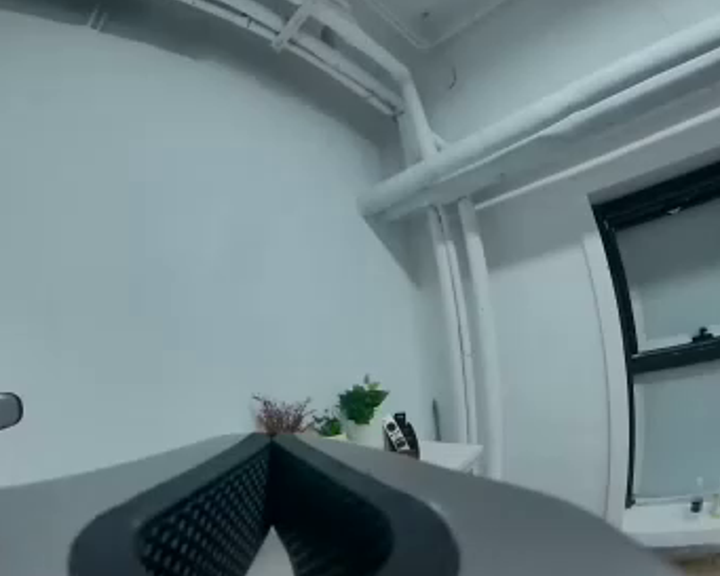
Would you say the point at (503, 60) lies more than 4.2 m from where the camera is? No.
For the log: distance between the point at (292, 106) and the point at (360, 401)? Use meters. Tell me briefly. Around 1.68 m.
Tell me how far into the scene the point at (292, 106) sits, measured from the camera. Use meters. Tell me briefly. Its depth is about 1.74 m.
